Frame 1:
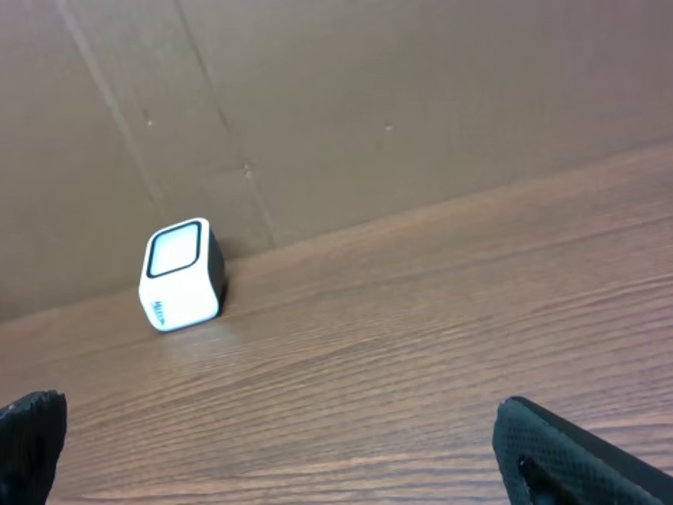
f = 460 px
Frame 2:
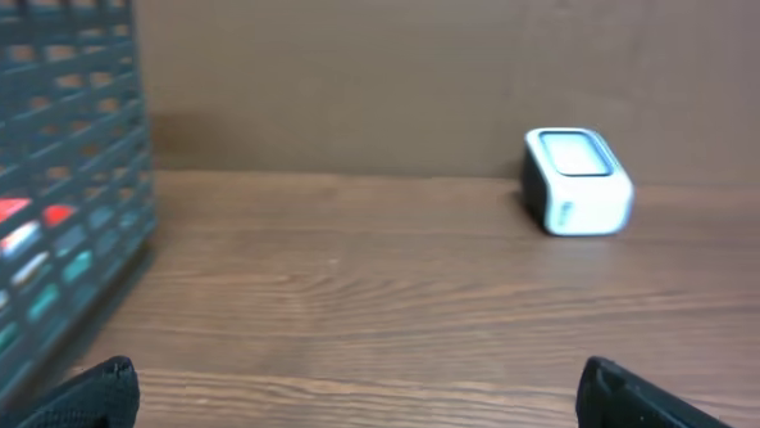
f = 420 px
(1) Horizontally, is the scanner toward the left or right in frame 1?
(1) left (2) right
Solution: (1) left
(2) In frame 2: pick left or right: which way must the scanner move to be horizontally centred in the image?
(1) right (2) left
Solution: (2) left
